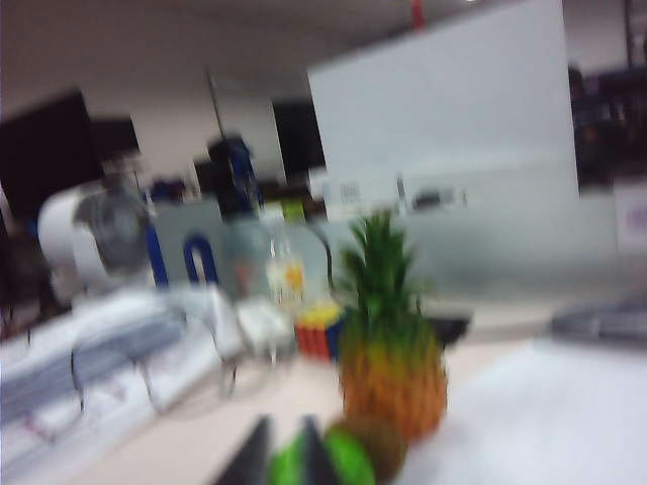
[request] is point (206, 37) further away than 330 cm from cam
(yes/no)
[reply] Yes.
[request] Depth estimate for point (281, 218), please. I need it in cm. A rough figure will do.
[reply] 77 cm.
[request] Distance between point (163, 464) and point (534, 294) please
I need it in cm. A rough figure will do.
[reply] 52 cm.
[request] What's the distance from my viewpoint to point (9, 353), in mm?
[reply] 645 mm.
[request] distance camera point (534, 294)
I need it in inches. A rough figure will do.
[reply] 26 in.
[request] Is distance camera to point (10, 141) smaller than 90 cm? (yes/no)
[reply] No.
